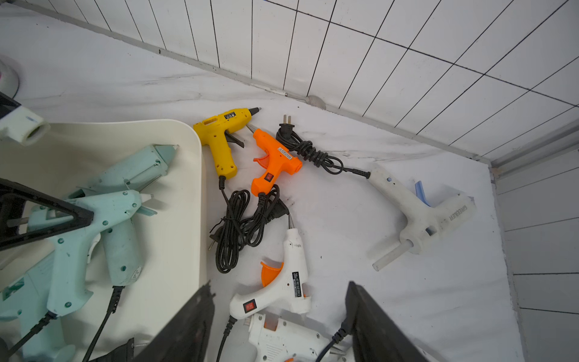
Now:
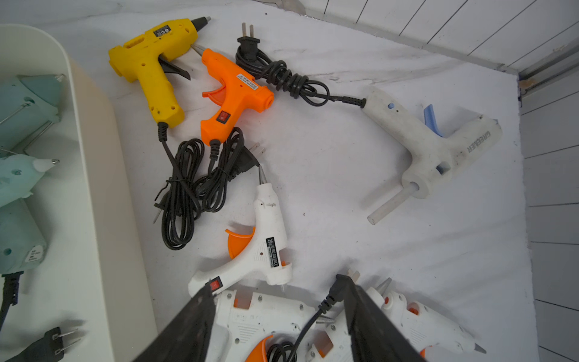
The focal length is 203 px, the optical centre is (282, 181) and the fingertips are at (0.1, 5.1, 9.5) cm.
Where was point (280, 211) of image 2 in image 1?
[304, 251]
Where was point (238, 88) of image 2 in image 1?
[278, 157]
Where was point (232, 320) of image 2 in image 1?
[262, 339]
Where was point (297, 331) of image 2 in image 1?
[314, 356]
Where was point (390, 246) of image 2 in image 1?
[392, 292]
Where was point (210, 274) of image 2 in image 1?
[247, 296]
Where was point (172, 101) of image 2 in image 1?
[231, 162]
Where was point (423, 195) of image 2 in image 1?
[417, 251]
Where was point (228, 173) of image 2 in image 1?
[266, 217]
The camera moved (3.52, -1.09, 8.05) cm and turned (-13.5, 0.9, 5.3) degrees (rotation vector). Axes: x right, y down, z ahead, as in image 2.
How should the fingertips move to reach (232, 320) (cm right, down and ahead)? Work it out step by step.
Match in image 1: (262, 339)
Lens distortion: small
Corrected for the turn = (262, 339) rotated by (13.5, -0.9, -5.3) degrees = (272, 274)
Parallax in y = 274 - 320 = -46 px
Pixels from centre = 274 - 181 = 93 px
Depth = (focal length × move down - pixels from centre × move ahead) / parallax = (203 × (-1.09) - 93 × 8.05) / (-46) = (-221.27 - 748.65) / (-46) = -969.92 / (-46) = 21.1 cm
Right of the camera ≈ -5.1 cm
Down from the camera ≈ 13.6 cm
From the fingertips = (right, down, depth) - fingertips = (-5.1, 13.6, 21.1) - (0.1, 5.1, 9.5) = (-5.2, 8.5, 11.6) cm
Between the fingers? no
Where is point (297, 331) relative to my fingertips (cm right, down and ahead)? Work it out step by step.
Match in image 1: (314, 356)
Lens distortion: small
Corrected for the turn = (314, 356) rotated by (13.5, -0.9, -5.3) degrees = (318, 283)
Parallax in y = 283 - 331 = -48 px
Pixels from centre = 283 - 181 = 102 px
Depth = (focal length × move down - pixels from centre × move ahead) / parallax = (203 × (-1.09) - 102 × 8.05) / (-48) = (-221.27 - 821.1) / (-48) = -1042.37 / (-48) = 21.7 cm
Right of the camera ≈ 1.6 cm
Down from the camera ≈ 15.0 cm
From the fingertips = (right, down, depth) - fingertips = (1.6, 15.0, 21.7) - (0.1, 5.1, 9.5) = (1.5, 9.9, 12.2) cm
Between the fingers? no
